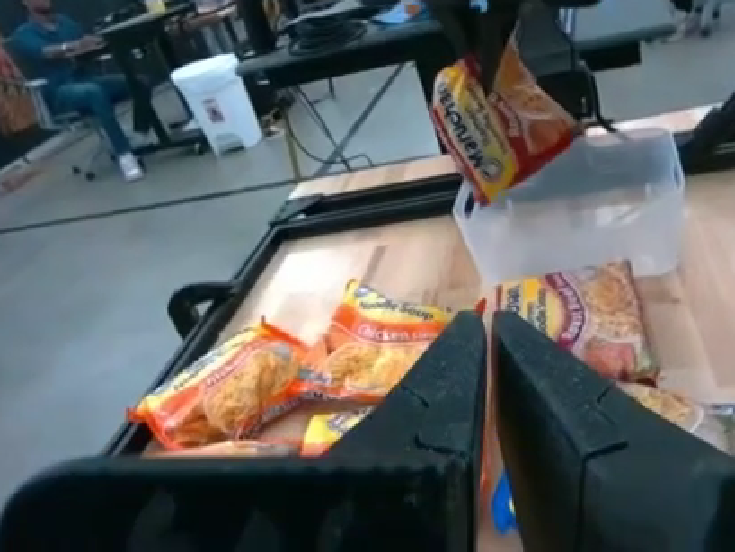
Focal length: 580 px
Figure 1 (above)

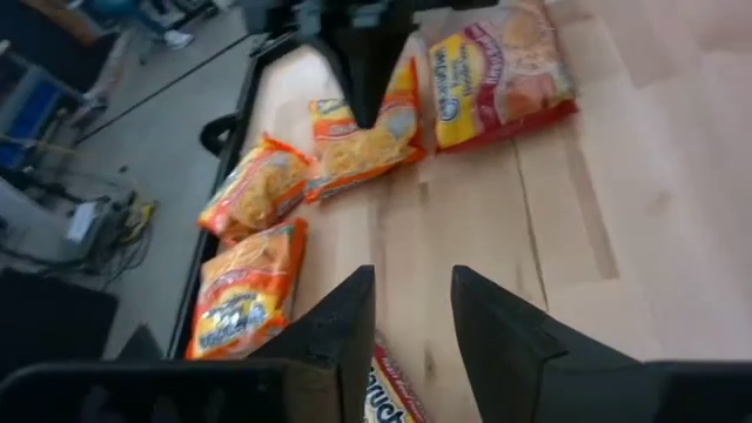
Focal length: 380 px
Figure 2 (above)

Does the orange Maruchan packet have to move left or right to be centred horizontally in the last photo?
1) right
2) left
1
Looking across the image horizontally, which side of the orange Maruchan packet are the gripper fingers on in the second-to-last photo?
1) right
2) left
2
